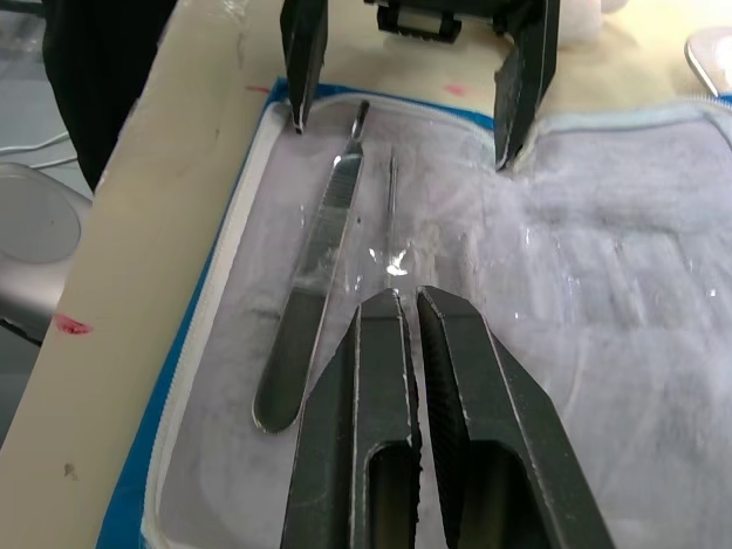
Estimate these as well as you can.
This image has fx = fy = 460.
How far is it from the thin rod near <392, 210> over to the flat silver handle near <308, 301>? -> approx 42 mm
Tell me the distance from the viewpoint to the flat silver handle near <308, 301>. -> It's roughly 126 mm from the lens.
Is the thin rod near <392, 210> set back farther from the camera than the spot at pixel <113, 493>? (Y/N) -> Y
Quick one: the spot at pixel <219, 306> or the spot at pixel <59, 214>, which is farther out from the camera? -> The spot at pixel <59, 214>.
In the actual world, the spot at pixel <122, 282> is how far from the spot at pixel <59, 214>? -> Estimated: 186 mm.
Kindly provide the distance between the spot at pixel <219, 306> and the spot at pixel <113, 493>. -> They're about 49 mm apart.
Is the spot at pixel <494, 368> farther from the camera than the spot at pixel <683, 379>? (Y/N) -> N
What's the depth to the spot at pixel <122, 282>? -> It's 128 mm away.
